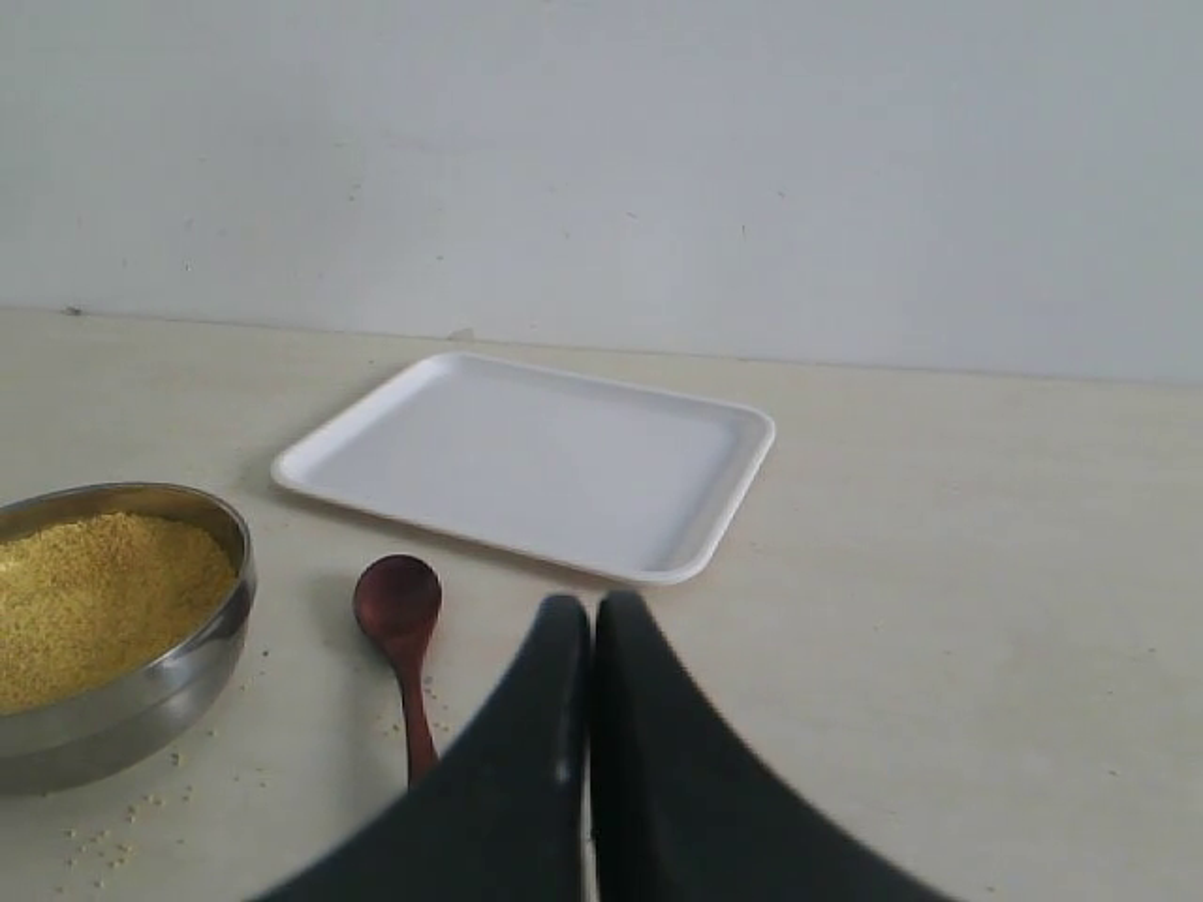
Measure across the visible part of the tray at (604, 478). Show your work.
True size ~ 25.7 cm
Opposite edges: (324, 425), (738, 505)
Size in the image = sqrt((738 - 324)**2 + (505 - 425)**2) = 422 px
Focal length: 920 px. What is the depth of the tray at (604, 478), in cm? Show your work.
Depth = focal length * true size / size in the image = 920 * 25.7 / 422 = 56.0 cm
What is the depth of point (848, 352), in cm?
66.7
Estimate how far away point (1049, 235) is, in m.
0.60
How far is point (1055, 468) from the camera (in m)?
0.55
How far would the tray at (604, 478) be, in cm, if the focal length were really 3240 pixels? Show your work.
Depth = focal length * true size / size in the image = 3240 * 25.7 / 422 = 197.3 cm
